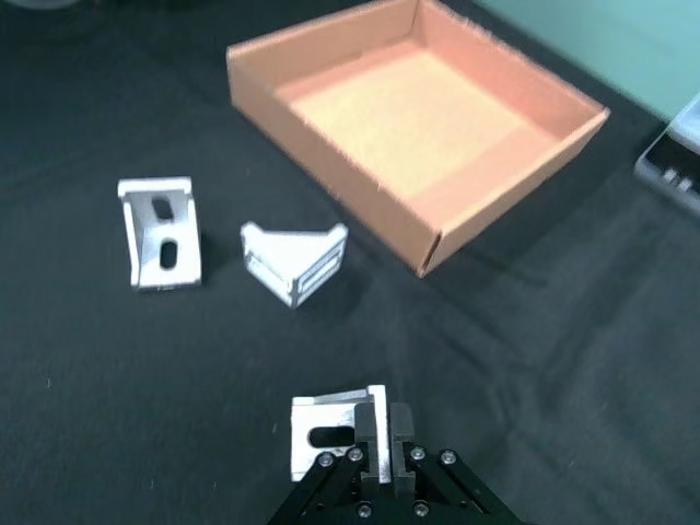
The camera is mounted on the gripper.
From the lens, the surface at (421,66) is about 39 cm away.
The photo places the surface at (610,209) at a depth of 32 cm.
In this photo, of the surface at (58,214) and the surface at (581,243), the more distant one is the surface at (581,243).
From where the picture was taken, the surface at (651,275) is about 29 cm away.
